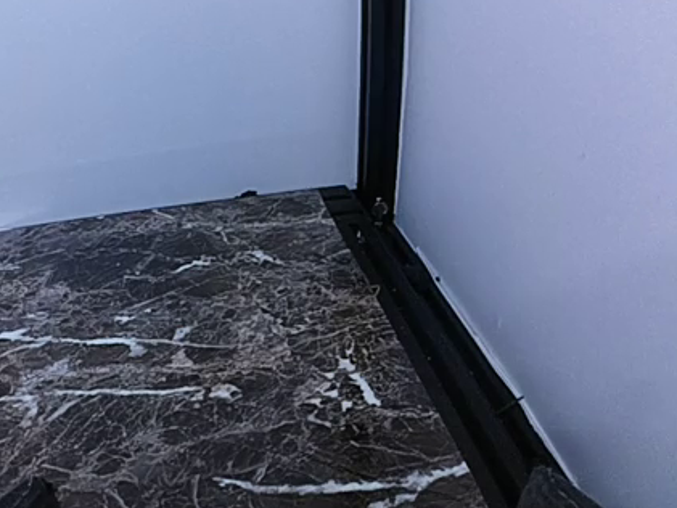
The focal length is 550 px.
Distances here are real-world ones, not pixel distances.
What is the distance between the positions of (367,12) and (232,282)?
25.3cm

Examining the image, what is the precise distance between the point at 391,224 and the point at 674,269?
33.1 cm

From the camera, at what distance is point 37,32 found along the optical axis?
375 millimetres

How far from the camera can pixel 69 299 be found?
341mm

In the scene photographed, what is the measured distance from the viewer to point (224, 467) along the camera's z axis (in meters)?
0.241

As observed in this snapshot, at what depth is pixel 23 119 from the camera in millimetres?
407

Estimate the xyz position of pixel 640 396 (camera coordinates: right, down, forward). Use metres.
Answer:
(0.142, 0.067, 0.227)

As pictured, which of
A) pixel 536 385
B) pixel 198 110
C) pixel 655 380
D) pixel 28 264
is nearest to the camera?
pixel 655 380

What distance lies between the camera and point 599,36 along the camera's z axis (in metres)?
0.224

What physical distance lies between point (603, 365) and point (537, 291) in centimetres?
6.8

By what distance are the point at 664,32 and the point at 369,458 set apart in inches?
8.98

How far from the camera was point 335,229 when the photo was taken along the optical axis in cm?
42.4

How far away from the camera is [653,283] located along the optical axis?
0.709ft

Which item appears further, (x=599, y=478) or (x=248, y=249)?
(x=248, y=249)

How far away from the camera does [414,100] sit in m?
0.449

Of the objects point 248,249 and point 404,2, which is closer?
point 248,249

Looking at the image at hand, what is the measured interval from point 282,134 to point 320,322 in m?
0.218

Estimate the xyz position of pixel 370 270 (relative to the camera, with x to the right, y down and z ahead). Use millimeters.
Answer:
(23, 12, 398)

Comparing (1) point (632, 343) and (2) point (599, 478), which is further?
(2) point (599, 478)

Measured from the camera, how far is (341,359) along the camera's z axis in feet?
1.006

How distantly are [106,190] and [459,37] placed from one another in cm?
32.5

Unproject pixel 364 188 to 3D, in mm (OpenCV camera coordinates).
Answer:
(24, -61, 512)

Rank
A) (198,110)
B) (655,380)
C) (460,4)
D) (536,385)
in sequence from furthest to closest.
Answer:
(198,110) > (460,4) > (536,385) > (655,380)
